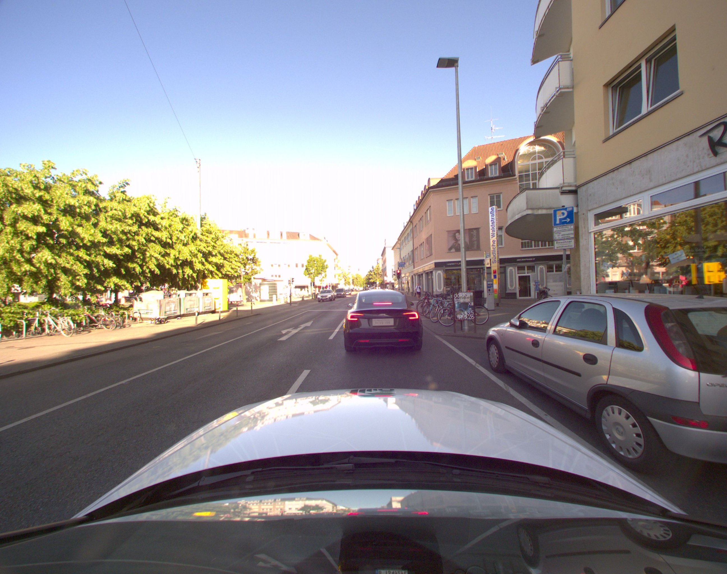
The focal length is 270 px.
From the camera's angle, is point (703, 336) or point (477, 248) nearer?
point (703, 336)

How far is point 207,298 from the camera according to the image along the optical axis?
18055 millimetres

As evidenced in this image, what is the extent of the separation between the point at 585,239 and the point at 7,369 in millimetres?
15264

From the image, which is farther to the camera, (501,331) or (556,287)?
(556,287)

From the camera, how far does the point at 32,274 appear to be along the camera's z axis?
10.7 metres

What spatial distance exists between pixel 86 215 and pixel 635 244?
67.3 feet

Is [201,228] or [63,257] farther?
[201,228]

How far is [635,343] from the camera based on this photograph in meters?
2.26

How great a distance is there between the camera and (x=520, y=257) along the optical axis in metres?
24.5

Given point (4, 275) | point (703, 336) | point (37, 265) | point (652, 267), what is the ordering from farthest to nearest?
point (37, 265) → point (4, 275) → point (652, 267) → point (703, 336)

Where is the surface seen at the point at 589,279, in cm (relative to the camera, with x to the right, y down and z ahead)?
(669, -19, 825)

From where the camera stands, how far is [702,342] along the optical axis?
7.05 feet

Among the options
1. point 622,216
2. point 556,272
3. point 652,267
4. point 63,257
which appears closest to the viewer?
point 652,267

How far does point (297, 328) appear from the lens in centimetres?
1044

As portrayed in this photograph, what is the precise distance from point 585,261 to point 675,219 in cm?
651

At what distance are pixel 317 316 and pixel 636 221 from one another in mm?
13204

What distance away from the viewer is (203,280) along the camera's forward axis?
19.6m

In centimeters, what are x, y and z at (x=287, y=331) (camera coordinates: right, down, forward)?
(-292, 164, 981)

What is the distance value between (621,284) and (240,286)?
4096 centimetres

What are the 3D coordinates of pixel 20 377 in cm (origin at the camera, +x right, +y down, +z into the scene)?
(-729, 190, 570)

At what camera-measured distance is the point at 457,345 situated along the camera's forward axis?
6.84m

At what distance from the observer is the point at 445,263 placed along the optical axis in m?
26.9

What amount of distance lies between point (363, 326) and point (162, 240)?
15.0 m
